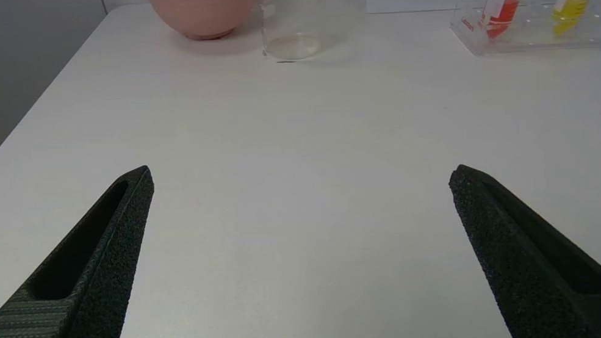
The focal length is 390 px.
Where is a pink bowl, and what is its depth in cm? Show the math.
Pixel: (202, 2)
Opposite edges: (153, 6), (252, 6)
Span in the image = 252 - 153 = 99 px
Actual span ≈ 12.0 cm
Depth = focal length * actual span / span in the image = 390 * 12.0 / 99 = 47.3 cm
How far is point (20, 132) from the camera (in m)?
0.39
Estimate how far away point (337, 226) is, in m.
0.28
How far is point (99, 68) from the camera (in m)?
0.47
